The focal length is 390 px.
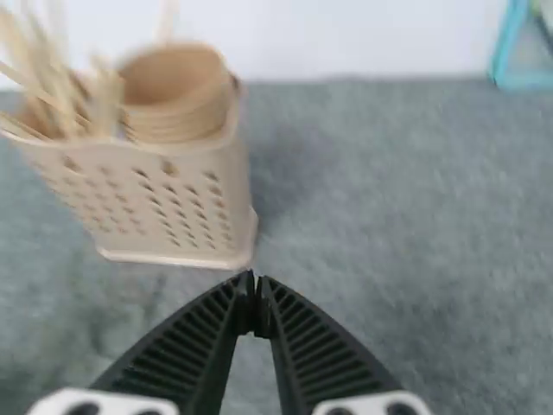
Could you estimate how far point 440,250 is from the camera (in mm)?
332

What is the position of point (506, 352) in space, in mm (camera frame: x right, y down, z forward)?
(163, 106, 286)

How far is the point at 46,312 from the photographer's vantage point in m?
0.32

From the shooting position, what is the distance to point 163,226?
295 millimetres

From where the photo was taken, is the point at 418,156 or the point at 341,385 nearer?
the point at 341,385

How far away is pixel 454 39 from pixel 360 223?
11.08 inches

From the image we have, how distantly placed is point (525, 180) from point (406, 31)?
0.23 m

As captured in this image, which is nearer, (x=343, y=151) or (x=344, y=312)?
(x=344, y=312)

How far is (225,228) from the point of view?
0.955 feet

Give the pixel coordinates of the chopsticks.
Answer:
(43, 73)

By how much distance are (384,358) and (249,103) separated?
0.972ft

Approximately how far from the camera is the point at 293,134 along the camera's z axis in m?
0.41

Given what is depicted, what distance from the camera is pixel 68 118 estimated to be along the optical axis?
239 millimetres

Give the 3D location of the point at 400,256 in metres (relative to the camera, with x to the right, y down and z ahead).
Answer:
(0.098, 0.041, 0.331)

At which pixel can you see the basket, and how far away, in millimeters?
(150,202), 267 millimeters

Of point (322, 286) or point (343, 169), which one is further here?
point (343, 169)

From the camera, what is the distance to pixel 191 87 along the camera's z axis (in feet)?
0.87

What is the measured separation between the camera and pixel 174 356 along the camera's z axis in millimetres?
88

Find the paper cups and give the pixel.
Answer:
[178,95]
